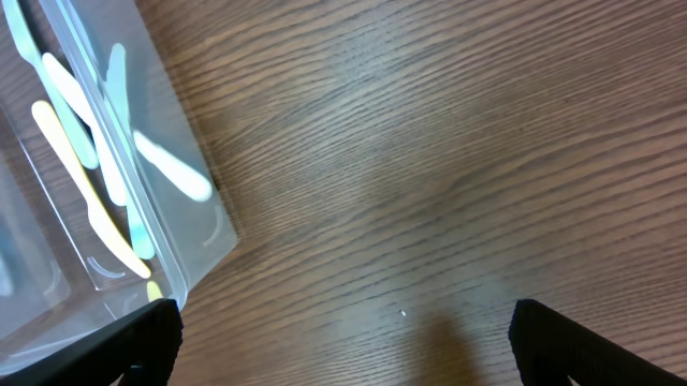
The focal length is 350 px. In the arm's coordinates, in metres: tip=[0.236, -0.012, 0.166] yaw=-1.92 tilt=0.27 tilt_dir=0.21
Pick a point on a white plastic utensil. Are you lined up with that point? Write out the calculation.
White plastic utensil: at (108, 234)
Going straight down, the gripper lands at: (375, 191)
Gap right in the picture ≈ -0.232 m
Gap up in the picture ≈ -0.045 m
Picture right, in the arm's axes = (cos(yaw), sin(yaw)) = (cos(-1.92), sin(-1.92)) = (-0.342, -0.940)
Picture up, in the arm's axes = (-sin(yaw), cos(yaw)) = (0.940, -0.342)
Move = gap right × picture right + gap up × picture up = -0.232 × (-0.342, -0.940) + (-0.045) × (0.940, -0.342) = (0.037, 0.233) m
Target = tip + move = (0.236, -0.012) + (0.037, 0.233) = (0.273, 0.221) m
Length of the move = √(0.037² + 0.233²) = 0.236 m
Lined up (within 0.02 m)? 0.236 ≥ 0.02, so no
